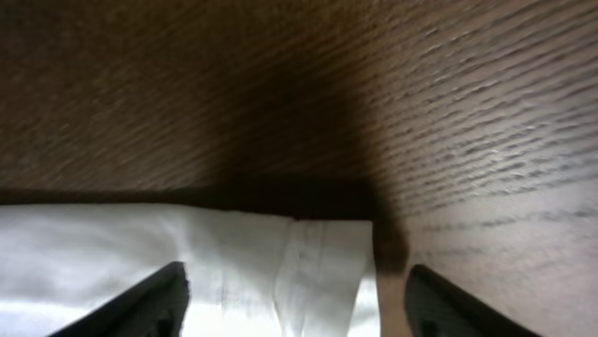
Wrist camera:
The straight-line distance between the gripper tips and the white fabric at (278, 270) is 0.7 cm.
